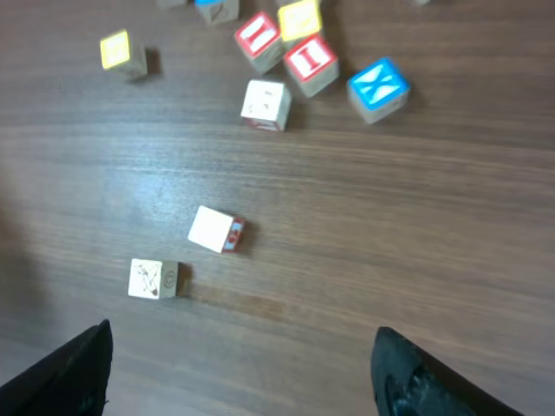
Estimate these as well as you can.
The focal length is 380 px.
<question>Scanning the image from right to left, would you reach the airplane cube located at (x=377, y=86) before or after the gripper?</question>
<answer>before</answer>
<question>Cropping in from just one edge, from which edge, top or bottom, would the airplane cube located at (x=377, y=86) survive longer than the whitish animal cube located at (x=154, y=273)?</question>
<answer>bottom</answer>
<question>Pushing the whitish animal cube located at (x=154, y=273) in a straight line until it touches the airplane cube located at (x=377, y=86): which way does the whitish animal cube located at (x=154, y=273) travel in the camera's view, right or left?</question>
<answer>right</answer>
